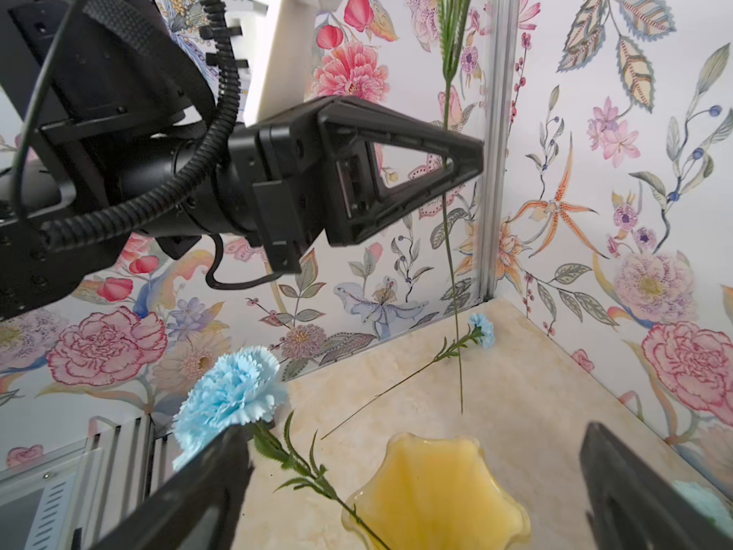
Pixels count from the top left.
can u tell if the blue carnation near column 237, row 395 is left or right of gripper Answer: Left
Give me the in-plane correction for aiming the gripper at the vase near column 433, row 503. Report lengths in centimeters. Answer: 1.9 cm to the right, 29.1 cm down
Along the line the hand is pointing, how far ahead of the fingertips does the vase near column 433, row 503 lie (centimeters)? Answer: 15.3 cm
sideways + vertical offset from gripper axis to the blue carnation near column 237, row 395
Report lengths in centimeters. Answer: 10.9 cm to the left, 8.8 cm down
